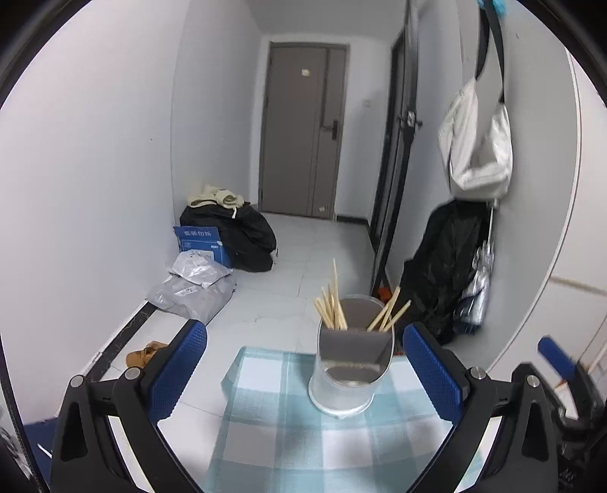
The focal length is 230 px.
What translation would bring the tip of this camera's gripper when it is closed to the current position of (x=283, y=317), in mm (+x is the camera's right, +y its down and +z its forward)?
(-97, 258, 1009)

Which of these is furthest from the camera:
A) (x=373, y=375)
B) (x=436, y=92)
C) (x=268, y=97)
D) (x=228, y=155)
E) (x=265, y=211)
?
(x=265, y=211)

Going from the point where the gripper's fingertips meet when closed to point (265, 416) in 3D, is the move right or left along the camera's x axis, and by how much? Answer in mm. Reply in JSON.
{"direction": "left", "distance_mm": 60}

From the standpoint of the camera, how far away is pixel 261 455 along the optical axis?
24.5 centimetres

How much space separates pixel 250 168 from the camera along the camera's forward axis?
7.655ft

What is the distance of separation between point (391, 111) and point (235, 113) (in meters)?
1.376

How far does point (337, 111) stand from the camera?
2.019 meters

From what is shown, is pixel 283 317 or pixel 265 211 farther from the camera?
pixel 265 211

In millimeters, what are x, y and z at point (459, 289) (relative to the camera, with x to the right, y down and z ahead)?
(381, 77, 475)

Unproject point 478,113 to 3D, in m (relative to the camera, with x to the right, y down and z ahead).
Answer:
(0.421, -0.347, 0.358)

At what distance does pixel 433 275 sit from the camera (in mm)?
494

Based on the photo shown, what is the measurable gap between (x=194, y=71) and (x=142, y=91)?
0.490m

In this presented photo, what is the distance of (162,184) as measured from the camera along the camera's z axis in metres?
1.005

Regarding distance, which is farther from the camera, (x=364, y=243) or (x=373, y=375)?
(x=364, y=243)

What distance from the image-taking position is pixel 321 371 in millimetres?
288

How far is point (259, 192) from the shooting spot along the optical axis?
2540 mm

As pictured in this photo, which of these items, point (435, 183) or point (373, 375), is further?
point (435, 183)

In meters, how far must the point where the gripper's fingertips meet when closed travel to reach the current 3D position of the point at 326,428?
0.292

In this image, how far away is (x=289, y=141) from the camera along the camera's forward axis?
88.34 inches

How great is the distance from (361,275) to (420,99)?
1159 millimetres

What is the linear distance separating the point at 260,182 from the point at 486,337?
8.216 feet

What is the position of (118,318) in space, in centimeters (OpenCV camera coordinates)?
(-82.5, 27.0, 78.1)

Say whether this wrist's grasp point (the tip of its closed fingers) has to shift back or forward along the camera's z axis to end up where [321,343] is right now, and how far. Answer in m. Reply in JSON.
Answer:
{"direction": "forward", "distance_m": 0.184}

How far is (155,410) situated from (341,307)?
30.2 centimetres

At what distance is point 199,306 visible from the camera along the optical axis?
3.199ft

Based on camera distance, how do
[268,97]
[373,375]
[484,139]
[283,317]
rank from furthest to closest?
1. [268,97]
2. [283,317]
3. [484,139]
4. [373,375]

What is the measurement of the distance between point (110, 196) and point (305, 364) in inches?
36.56
